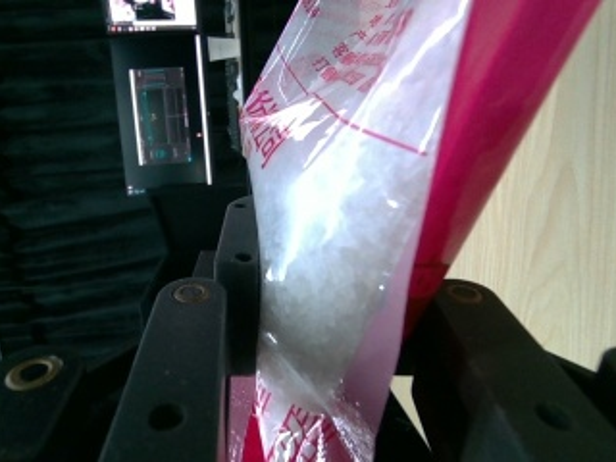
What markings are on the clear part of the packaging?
It has red printed characters and a thin red line.
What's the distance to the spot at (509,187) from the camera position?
Close to 28.8 centimetres.
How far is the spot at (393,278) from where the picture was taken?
Around 6.5 centimetres.
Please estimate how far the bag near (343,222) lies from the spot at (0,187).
Close to 252.6 centimetres.
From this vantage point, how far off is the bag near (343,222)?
Roughly 7.0 centimetres from the viewpoint.
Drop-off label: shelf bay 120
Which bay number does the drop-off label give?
Bay 120
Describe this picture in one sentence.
A black gripper holds a clear and red plastic bag of white grains, with a pale wood-look surface on the right and screens against a dark background on the left.
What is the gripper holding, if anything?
A plastic bag of white grains
